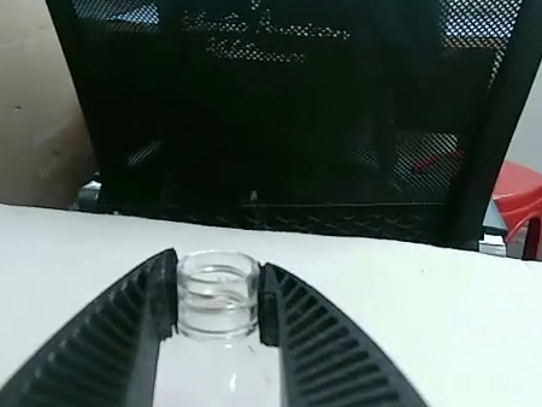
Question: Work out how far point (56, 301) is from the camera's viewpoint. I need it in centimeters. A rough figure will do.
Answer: approximately 33 cm

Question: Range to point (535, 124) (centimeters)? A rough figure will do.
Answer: approximately 155 cm

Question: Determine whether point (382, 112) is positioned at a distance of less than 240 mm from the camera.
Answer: no

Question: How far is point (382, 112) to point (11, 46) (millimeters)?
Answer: approximately 613 mm

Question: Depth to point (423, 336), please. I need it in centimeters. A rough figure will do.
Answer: approximately 32 cm

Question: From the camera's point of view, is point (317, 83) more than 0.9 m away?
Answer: no

